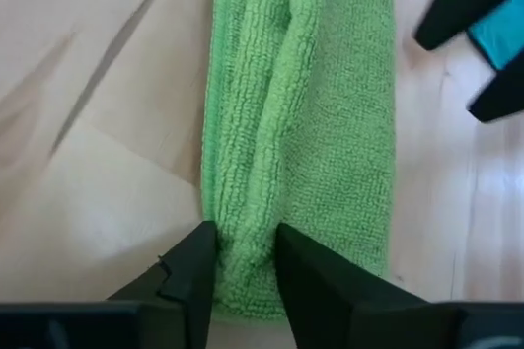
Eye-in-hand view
In end-effector coordinates, the vertical delta from the gripper's pointing axis to the towel at [498, 34] is 7.6 centimetres up.
The sideways and vertical offset from the gripper's axis to the green cloth at [298, 169] is 1.9 centimetres to the right and 2.1 centimetres up.
In this image, the towel at [498, 34] sits on the gripper's right.
Projected onto the approach axis, the distance from the fingertips to the towel at [498, 34] comes to 14.4 centimetres.
